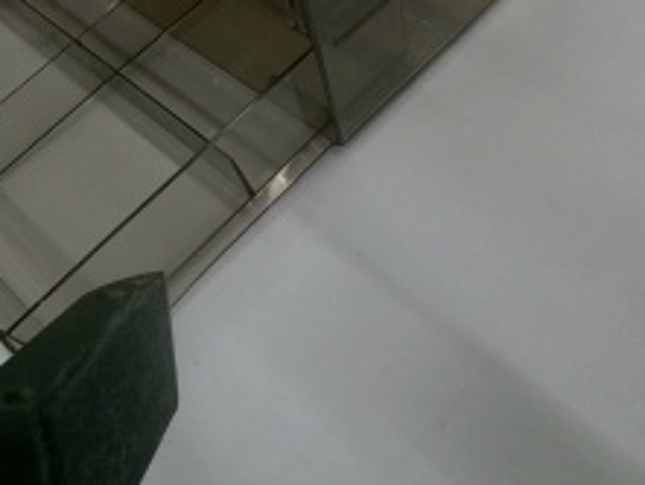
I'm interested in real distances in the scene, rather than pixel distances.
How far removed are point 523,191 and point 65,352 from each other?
0.408ft

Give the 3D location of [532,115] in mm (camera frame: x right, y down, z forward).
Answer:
(59, -35, 174)

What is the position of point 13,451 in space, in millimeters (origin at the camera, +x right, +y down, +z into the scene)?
(-30, 20, 63)

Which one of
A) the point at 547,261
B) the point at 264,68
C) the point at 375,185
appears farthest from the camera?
the point at 264,68

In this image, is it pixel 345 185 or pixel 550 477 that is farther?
pixel 345 185

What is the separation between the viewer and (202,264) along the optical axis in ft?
0.56

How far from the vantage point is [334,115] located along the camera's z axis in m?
0.17

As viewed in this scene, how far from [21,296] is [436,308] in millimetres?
112

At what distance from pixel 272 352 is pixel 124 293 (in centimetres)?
7.2

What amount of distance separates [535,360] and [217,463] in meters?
0.08

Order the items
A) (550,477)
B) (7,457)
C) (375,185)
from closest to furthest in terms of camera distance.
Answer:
1. (7,457)
2. (550,477)
3. (375,185)

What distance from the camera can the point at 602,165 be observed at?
0.532 ft

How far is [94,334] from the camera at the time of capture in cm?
7.6

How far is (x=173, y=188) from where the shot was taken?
0.15 metres

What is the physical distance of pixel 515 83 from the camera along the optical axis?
181 millimetres

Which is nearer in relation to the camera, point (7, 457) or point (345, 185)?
point (7, 457)

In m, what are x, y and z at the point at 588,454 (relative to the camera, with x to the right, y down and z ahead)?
(0.057, 0.045, 0.129)

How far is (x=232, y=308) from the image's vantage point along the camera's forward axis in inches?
6.45

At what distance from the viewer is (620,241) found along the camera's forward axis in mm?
151

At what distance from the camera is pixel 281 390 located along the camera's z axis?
150mm

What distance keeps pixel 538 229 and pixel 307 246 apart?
5.9 cm

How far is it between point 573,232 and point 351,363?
6.4 cm

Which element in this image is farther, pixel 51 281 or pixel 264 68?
pixel 264 68
